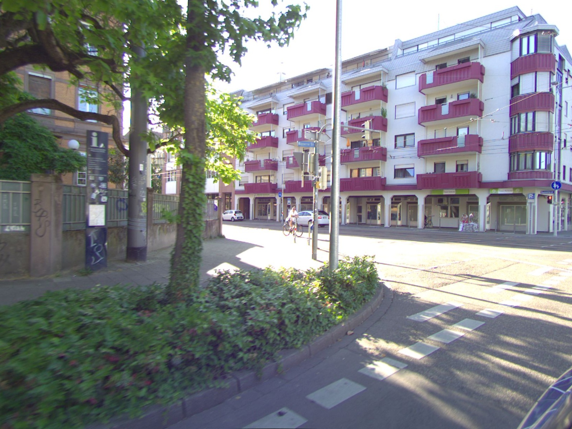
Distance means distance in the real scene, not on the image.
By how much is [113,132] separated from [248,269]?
6.28 meters

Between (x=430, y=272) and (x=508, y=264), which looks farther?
(x=508, y=264)

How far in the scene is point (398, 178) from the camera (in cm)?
3383

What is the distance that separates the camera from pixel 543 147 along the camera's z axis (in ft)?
85.4

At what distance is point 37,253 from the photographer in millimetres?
6481

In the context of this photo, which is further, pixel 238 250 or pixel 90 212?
pixel 238 250

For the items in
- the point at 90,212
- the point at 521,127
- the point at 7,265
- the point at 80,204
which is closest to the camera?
the point at 7,265

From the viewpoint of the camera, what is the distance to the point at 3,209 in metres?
6.25

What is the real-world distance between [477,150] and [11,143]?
3158cm

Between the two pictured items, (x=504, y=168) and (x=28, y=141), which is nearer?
(x=28, y=141)

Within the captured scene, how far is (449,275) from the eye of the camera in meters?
8.63

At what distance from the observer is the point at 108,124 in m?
9.97

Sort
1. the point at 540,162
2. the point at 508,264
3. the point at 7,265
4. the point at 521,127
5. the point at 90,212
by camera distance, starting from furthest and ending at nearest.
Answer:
the point at 521,127, the point at 540,162, the point at 508,264, the point at 90,212, the point at 7,265

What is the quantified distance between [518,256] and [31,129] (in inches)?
896

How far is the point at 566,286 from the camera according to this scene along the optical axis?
24.1 feet

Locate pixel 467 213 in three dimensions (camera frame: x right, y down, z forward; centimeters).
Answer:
(1519, -8, 3012)

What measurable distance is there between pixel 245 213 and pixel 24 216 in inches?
1910

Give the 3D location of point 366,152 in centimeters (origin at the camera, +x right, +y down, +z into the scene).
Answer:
(769, -574, 3407)

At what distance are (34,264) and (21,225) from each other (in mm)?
742

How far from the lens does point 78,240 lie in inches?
295

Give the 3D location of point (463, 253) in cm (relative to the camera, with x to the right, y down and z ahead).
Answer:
(628, 133, 1275)

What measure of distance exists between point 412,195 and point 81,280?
1372 inches

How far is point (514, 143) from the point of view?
27.5 meters
